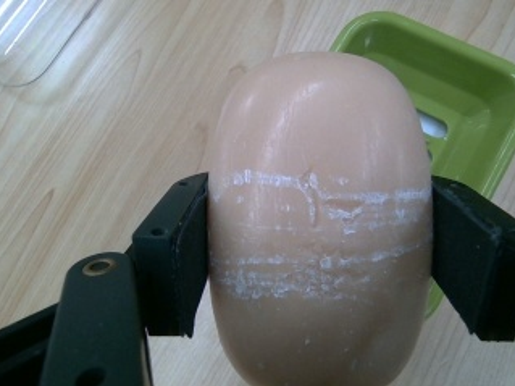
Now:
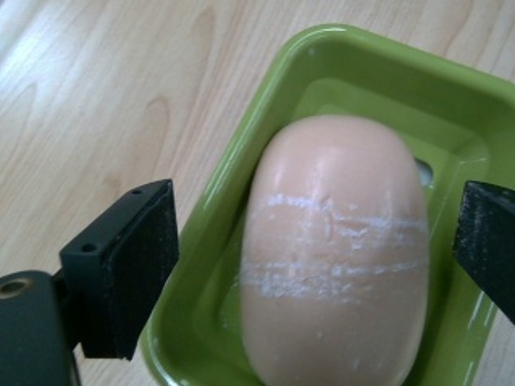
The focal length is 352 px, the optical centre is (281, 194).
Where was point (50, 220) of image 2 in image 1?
[153, 154]
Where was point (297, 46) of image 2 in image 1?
[356, 29]
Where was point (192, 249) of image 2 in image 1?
hidden
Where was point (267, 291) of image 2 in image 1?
moved
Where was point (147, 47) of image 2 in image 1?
[230, 26]
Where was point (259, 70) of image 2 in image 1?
[318, 48]
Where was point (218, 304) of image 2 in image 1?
hidden
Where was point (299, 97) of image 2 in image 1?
hidden
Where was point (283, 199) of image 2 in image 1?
moved
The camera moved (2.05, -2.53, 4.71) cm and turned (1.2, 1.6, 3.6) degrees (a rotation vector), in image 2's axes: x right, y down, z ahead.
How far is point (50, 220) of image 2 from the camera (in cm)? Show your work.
Same point in image 1: (153, 154)
Lens distortion: small
With the camera's turn undone = (153, 154) rotated by (-1.2, -1.6, -3.6) degrees = (140, 170)
Parallax in x = 140 - 50 = 90 px
Pixels from centre = 140 - 281 = -141 px
Depth = (focal length * move right - pixels from centre * move ahead) / parallax = (352 * 2.05 - (-141) * 4.71) / 90 = (721.6 - (-664.11)) / 90 = 1385.71 / 90 = 15.4 cm
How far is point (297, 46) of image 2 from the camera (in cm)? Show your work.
Same point in image 1: (356, 29)
Lens distortion: small
With the camera's turn undone = (356, 29) rotated by (-1.2, -1.6, -3.6) degrees = (335, 35)
Parallax in x = 335 - 297 = 38 px
Pixels from centre = 335 - 281 = 54 px
Depth = (focal length * move right - pixels from centre * move ahead) / parallax = (352 * 2.05 - 54 * 4.71) / 38 = (721.6 - 254.34) / 38 = 467.26 / 38 = 12.3 cm
